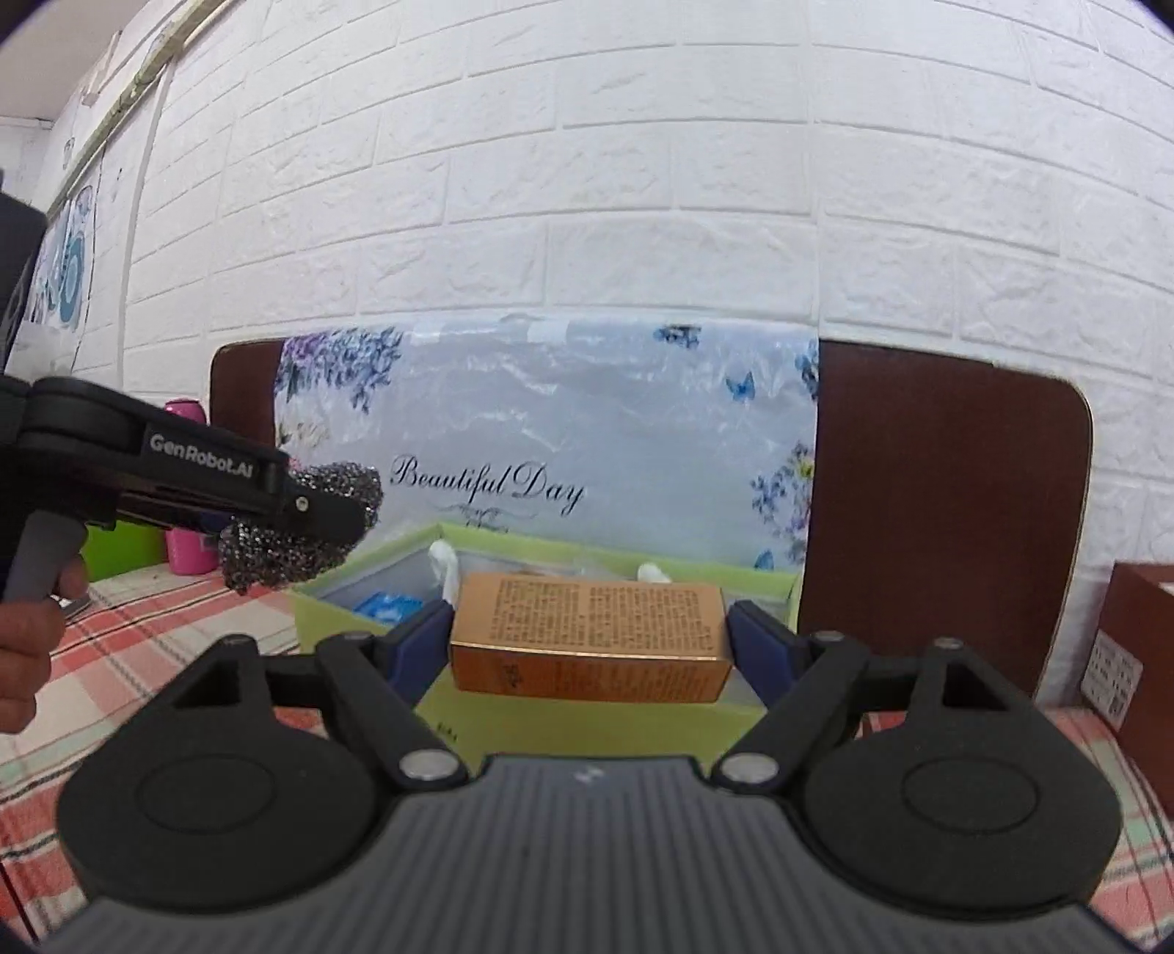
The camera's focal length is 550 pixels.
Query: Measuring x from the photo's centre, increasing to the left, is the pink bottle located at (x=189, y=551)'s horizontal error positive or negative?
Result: Positive.
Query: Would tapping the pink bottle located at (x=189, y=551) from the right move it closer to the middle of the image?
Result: No.
